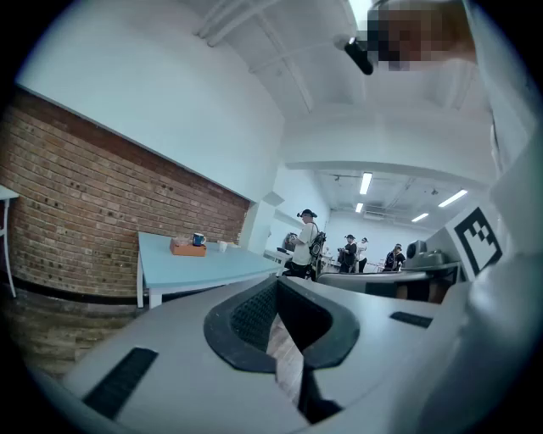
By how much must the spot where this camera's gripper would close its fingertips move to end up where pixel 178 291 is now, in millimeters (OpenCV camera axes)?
(-437, 284, 339)

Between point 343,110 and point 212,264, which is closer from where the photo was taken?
point 212,264

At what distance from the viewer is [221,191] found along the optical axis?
142.8 cm

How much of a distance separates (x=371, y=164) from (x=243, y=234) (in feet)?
6.12

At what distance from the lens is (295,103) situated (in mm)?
1650

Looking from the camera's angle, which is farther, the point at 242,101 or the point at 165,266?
the point at 242,101

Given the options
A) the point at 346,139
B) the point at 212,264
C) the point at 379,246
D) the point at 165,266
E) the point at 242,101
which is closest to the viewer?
the point at 165,266

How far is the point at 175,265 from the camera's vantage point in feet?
1.90

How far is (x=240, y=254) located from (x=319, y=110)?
247.9 centimetres

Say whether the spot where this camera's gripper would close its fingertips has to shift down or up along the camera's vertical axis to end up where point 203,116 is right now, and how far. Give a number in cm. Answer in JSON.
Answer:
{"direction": "up", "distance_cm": 98.6}

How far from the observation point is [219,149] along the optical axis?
116.1 centimetres

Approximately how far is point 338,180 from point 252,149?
2.79 metres

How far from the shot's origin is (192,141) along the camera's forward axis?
36.26 inches

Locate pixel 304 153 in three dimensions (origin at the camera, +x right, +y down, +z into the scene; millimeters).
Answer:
(420, -892, 1675)

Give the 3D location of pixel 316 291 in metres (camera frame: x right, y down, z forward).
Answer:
(0.028, 0.051, 0.078)

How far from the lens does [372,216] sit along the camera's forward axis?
4.64 metres

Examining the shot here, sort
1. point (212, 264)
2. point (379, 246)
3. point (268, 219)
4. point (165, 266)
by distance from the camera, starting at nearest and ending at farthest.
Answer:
point (165, 266) < point (212, 264) < point (268, 219) < point (379, 246)

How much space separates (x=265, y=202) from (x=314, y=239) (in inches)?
37.99

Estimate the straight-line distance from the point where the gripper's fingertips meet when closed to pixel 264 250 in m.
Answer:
1.96

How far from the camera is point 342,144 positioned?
141.2 centimetres

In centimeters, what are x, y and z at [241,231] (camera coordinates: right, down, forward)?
(-47.2, 22.5, 180.7)

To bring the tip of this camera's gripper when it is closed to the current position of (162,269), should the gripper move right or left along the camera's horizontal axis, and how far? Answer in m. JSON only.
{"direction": "left", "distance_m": 0.561}

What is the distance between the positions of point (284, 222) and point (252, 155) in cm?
170.2

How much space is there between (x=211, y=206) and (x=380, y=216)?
6.00 metres

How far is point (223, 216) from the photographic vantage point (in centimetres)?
151.7

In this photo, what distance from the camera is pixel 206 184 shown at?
1.26m

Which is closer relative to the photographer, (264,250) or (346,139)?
(346,139)
